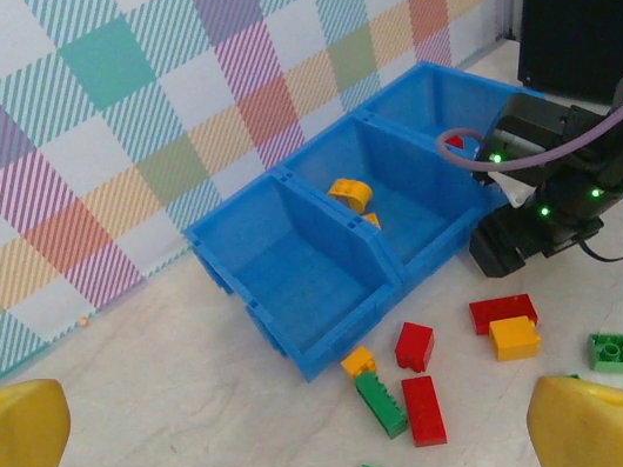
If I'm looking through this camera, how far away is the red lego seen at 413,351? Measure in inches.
about 19.3 inches
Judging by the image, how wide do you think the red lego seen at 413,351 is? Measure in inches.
about 1.5 inches
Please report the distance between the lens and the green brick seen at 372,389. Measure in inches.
about 18.7 inches
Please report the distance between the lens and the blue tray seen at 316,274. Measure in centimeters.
about 63.4 centimeters
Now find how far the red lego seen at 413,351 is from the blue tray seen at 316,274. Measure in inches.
about 7.3 inches
